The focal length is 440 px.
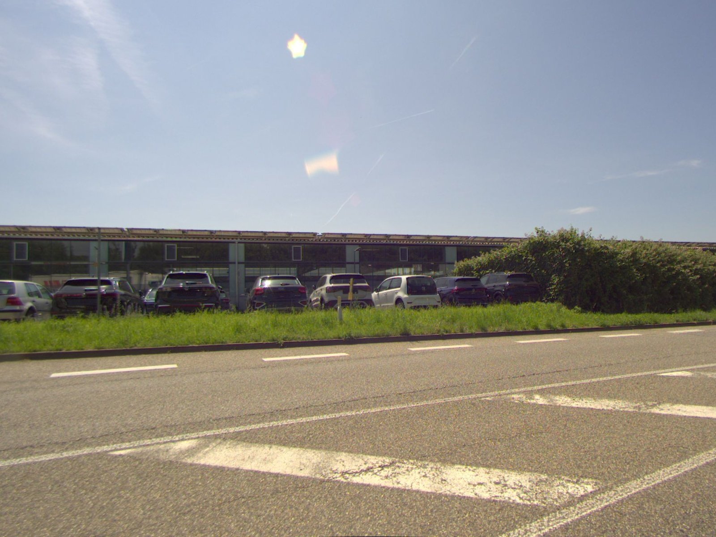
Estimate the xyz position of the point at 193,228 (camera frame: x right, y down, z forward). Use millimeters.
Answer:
(-10564, -2475, 28981)

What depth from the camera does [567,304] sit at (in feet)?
55.0

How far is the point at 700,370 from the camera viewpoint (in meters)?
6.62

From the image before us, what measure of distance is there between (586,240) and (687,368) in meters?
11.5

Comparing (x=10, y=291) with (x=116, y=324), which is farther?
(x=10, y=291)

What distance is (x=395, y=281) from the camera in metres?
16.0

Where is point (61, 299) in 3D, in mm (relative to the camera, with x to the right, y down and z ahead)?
(-7855, 798, 12004)

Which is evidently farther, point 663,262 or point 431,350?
point 663,262

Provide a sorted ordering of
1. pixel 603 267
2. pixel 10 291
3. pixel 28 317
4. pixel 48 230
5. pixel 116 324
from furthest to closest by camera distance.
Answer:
pixel 48 230
pixel 603 267
pixel 10 291
pixel 28 317
pixel 116 324

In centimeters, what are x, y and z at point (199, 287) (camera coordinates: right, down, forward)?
(-461, 54, 1302)

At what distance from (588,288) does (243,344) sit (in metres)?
14.9

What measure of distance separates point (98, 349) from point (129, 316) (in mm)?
2078

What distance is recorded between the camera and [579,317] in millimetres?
13049

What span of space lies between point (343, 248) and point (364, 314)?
19137 mm

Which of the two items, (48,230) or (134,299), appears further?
(48,230)

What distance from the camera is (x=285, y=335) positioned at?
30.9 feet

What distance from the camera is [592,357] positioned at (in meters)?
7.54

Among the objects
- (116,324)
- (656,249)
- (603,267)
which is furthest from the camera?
(656,249)

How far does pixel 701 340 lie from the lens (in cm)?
983

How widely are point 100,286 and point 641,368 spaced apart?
41.6 ft

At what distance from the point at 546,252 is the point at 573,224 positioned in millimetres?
1628

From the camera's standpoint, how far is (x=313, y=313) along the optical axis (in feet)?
37.4

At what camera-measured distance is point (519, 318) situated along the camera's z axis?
12293 mm
